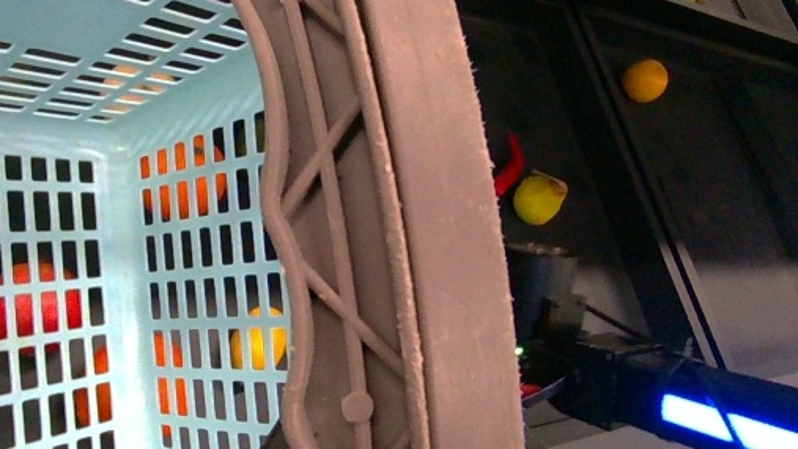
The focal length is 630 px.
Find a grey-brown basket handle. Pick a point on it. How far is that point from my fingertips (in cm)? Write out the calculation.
Where the fingertips would meet: pixel (387, 376), depth: about 10.2 cm
Grey-brown basket handle: pixel (381, 222), depth: about 7.1 cm
Ahead = object depth - fingertip depth = 7.1 - 10.2 = -3.1 cm
Right of the fingertips: about -0.3 cm
Down from the fingertips: about -2.4 cm
Distance = sqrt(ahead^2 + right^2 + down^2) = sqrt((-3.1)^2 + (-0.3)^2 + (-2.4)^2) = 3.9 cm
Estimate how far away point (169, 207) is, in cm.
34.8
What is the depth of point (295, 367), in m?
0.07
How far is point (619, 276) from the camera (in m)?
1.01
